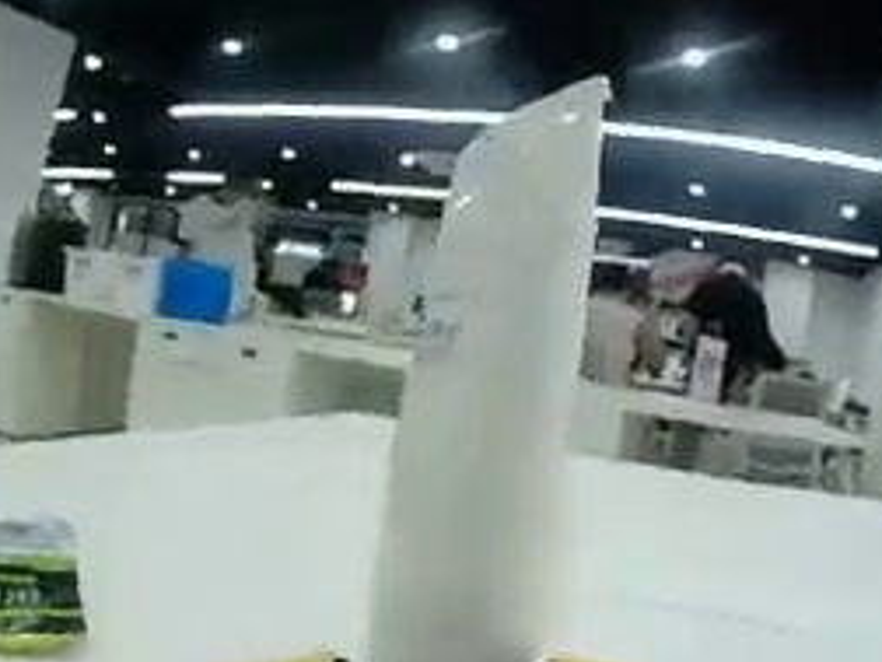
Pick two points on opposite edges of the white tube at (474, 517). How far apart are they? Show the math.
Physical size ~ 3.0 cm
Endpoints: (387, 506), (564, 529)
Size in the image = sqrt((564 - 387)**2 + (529 - 506)**2) = 178 px
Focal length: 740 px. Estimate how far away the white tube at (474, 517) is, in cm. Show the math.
Depth = focal length * physical size / size in the image = 740 * 3.0 / 178 = 12.5 cm
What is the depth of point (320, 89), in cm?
479.8
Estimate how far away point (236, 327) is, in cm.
274.2
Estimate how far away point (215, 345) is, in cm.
273.4
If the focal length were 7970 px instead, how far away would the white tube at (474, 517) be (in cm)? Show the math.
Depth = focal length * physical size / size in the image = 7970 * 3.0 / 178 = 134.3 cm
